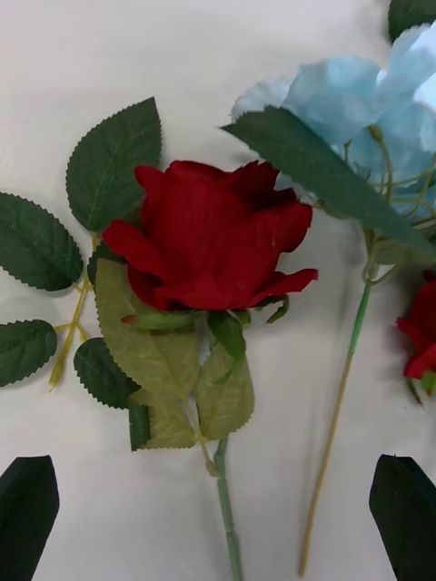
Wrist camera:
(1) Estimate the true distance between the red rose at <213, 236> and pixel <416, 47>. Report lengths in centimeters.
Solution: roughly 11.2cm
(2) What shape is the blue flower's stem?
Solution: It is long, thin and nearly straight.
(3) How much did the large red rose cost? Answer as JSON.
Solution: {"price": null, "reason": "can't tell from the photo"}
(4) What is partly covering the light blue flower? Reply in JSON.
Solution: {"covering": "green leaf", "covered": "light blue flower"}
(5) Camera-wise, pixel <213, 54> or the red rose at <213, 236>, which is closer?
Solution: the red rose at <213, 236>
